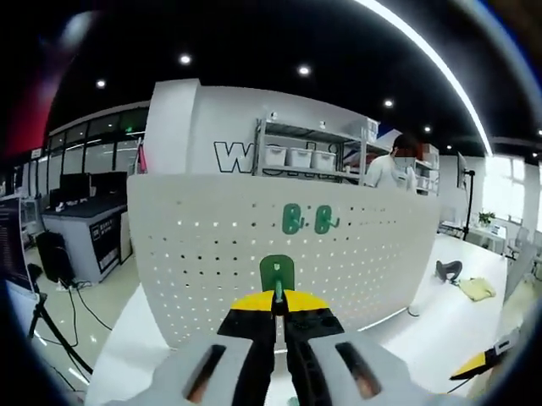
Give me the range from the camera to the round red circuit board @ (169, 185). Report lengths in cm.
can't see any round red circuit board
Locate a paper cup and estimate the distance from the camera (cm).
not in the image
Where in the image can you see a green hook?
(277, 272)
Farther one, point (229, 353) or point (347, 235)?
point (347, 235)
How far is point (199, 331) from me, looking through this camera in cm?
25.6 cm
